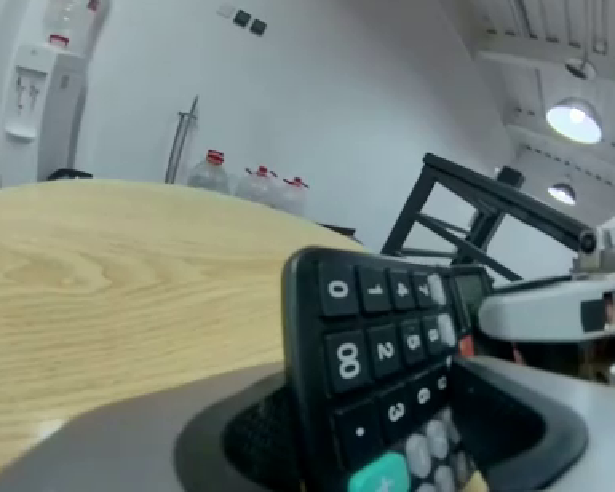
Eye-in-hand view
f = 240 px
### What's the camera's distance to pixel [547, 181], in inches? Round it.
That's 123 inches.

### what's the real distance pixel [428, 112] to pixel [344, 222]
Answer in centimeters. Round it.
approx 146 centimeters

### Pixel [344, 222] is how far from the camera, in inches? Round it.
Estimated at 93 inches.

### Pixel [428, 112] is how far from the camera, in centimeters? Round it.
Looks like 207 centimeters.

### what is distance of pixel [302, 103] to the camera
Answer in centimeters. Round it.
Roughly 157 centimeters.

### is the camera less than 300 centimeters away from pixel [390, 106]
Yes.

